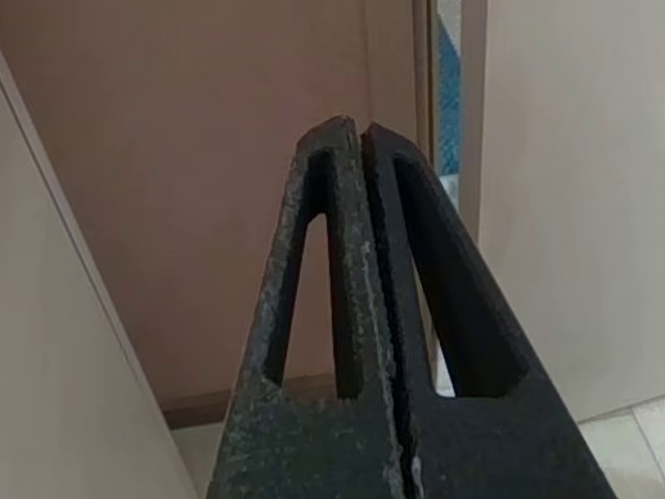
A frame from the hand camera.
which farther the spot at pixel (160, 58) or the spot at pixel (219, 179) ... The spot at pixel (219, 179).
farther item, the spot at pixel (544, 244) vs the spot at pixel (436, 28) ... The spot at pixel (544, 244).
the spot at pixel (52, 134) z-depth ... 25.6 in.
